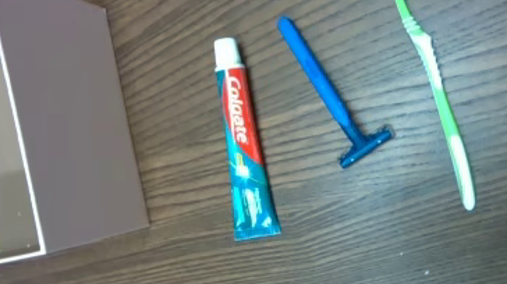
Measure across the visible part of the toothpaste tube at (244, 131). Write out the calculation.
Actual span: about 14.4 cm
Edges: (234, 39), (257, 236)
Apparent span = sqrt((257 - 234)^2 + (236 - 39)^2) = 198 px
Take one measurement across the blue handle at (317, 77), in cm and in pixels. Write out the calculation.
Actual span: about 9.4 cm
Edges: (281, 18), (350, 131)
Apparent span = sqrt((350 - 281)^2 + (131 - 18)^2) = 132 px
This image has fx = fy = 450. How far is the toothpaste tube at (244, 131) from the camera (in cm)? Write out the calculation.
Depth = focal length * actual span / apparent span = 450 * 14.4 / 198 = 32.7 cm
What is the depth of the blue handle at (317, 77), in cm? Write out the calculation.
Depth = focal length * actual span / apparent span = 450 * 9.4 / 132 = 32.0 cm
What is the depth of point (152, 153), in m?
0.37
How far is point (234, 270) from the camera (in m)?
0.36
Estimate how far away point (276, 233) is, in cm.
33.6
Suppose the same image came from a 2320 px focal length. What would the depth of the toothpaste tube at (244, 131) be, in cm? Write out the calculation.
Depth = focal length * actual span / apparent span = 2320 * 14.4 / 198 = 168.7 cm
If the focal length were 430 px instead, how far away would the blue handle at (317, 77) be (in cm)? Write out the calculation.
Depth = focal length * actual span / apparent span = 430 * 9.4 / 132 = 30.6 cm
